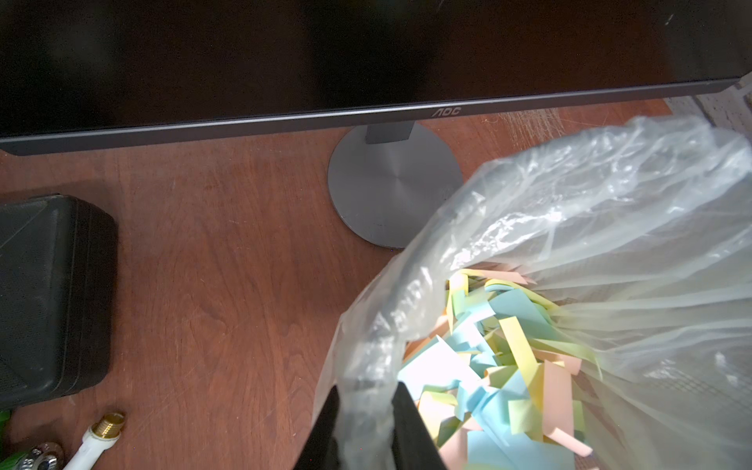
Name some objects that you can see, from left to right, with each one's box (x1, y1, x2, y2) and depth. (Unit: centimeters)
- white brass-threaded pipe: [65, 413, 125, 470], 24.7 cm
- colored paper slip: [398, 336, 480, 400], 17.5 cm
- colored paper slip: [418, 391, 457, 441], 17.8 cm
- colored paper slip: [460, 269, 528, 284], 18.4 cm
- colored paper slip: [484, 365, 518, 388], 18.1 cm
- colored paper slip: [488, 289, 560, 340], 19.2 cm
- colored paper slip: [499, 317, 537, 387], 17.7 cm
- colored paper slip: [508, 400, 542, 434], 17.3 cm
- colored paper slip: [530, 338, 603, 380], 19.1 cm
- colored paper slip: [532, 348, 582, 375], 18.7 cm
- colored paper slip: [542, 360, 592, 457], 16.7 cm

